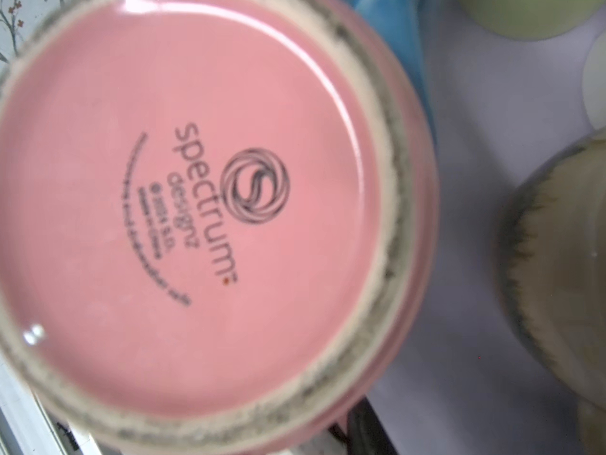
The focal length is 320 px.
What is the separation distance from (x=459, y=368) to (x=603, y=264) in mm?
87

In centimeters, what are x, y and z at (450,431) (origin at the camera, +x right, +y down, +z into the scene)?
(7.1, 9.2, 15.4)

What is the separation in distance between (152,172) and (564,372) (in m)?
0.136

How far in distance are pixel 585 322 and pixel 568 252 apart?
1.9 cm

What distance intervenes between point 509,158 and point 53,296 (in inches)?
7.27

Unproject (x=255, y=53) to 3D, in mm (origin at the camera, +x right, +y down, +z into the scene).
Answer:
(-8, -28, 55)

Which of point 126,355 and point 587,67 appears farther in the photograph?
point 587,67

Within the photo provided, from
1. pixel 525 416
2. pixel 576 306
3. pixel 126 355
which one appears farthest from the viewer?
pixel 525 416

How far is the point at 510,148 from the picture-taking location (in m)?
0.160

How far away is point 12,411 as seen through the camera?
0.181 metres

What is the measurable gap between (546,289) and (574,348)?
1.8 cm

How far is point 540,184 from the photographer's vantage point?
0.378 ft

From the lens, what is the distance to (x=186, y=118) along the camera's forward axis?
2.24 inches

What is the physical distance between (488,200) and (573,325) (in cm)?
7.6

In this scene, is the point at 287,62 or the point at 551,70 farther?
the point at 551,70

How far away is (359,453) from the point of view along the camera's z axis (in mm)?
75

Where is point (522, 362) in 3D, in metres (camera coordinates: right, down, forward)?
(0.105, 0.061, 0.152)

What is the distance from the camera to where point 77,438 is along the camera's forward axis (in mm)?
176

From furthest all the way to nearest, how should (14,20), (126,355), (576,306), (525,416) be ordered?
(14,20), (525,416), (576,306), (126,355)

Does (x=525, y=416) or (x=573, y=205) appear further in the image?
(x=525, y=416)

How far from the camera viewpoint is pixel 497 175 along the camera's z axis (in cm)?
16.0

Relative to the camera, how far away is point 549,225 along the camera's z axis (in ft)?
0.340

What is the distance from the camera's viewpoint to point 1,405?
182 mm
